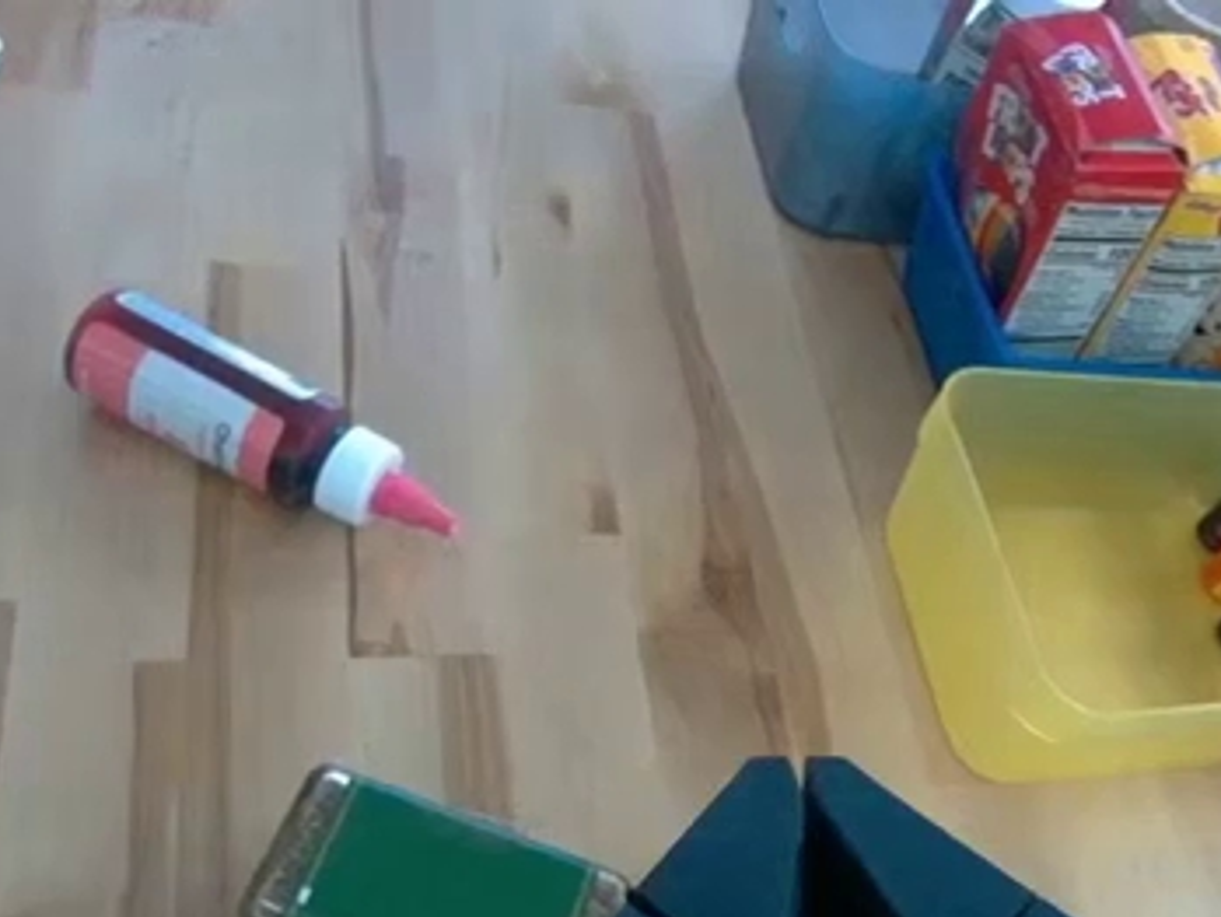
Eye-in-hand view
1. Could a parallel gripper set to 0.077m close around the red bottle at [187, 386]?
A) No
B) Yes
B)
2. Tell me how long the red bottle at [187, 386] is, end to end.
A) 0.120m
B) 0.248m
A)
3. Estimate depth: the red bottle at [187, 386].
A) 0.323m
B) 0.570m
A)
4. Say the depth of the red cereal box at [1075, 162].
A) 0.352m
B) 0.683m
A)
